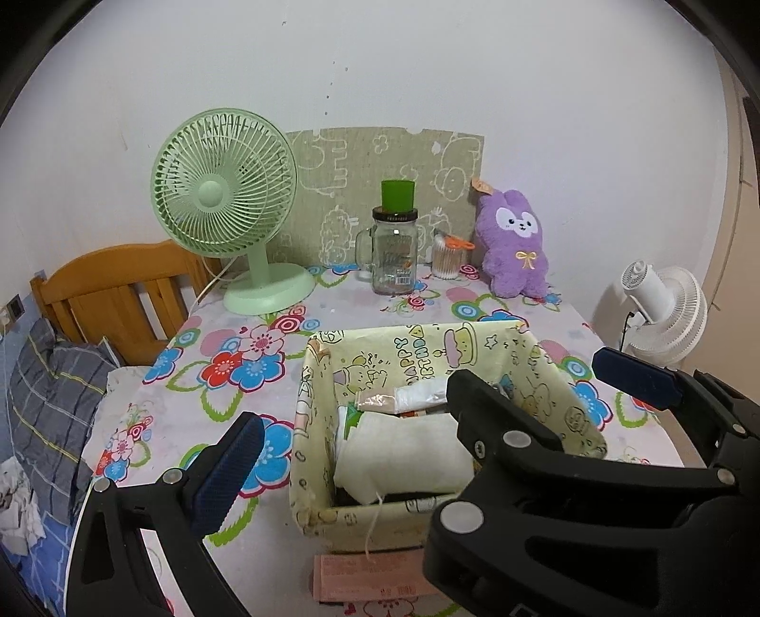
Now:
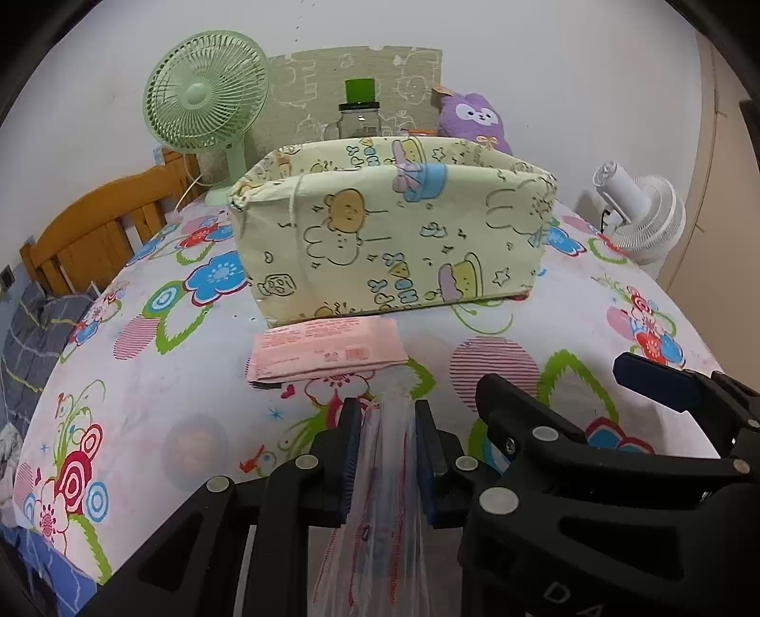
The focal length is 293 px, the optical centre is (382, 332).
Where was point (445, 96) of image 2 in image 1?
[484, 195]
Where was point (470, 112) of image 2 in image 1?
[511, 219]
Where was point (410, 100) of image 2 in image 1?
[447, 196]
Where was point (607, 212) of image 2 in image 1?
[631, 315]
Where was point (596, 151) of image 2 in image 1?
[625, 243]
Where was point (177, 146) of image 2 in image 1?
[192, 247]
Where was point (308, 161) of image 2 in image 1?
[350, 352]
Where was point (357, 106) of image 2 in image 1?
[393, 217]
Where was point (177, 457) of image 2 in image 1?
out of view
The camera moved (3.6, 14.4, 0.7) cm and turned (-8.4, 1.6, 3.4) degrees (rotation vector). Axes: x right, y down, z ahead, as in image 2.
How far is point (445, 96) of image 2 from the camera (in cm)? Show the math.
Same point in image 1: (484, 195)
Lens distortion: too large to triangulate
Depth ~ 44.8 cm
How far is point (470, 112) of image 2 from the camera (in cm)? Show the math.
Same point in image 1: (511, 219)
Lens distortion: too large to triangulate
Depth ~ 43.1 cm
